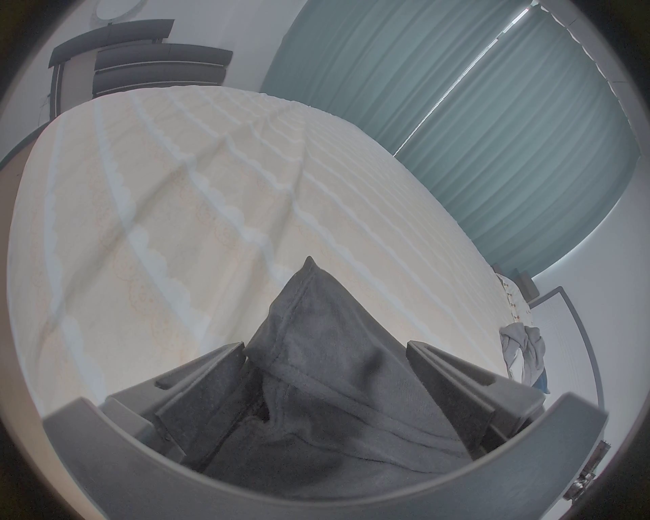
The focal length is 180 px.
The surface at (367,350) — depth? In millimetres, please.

From the lens, the surface at (367,350) is about 131 mm away.

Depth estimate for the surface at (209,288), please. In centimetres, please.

The z-distance from the camera to the surface at (209,288) is 10.6 cm.

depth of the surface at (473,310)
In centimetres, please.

The estimated depth of the surface at (473,310) from the camera is 32.8 cm.

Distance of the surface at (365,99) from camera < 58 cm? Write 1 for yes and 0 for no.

0

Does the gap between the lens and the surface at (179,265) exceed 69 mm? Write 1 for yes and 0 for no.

1

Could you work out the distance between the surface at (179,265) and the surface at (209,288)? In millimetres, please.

The Euclidean distance from the surface at (179,265) to the surface at (209,288) measures 28 mm.

